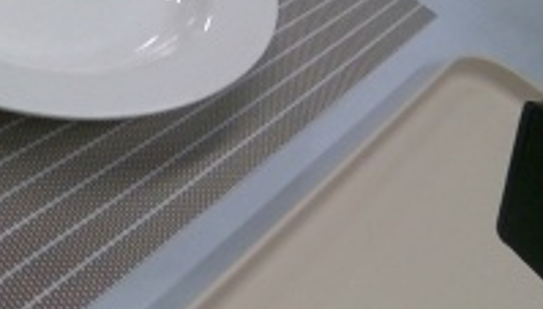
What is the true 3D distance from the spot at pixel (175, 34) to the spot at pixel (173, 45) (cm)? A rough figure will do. 1 cm.
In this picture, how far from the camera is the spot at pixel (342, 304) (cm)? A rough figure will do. 24 cm.
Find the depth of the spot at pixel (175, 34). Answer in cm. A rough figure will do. 27 cm.
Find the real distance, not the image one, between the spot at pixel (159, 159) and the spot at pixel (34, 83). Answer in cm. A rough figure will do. 6 cm.
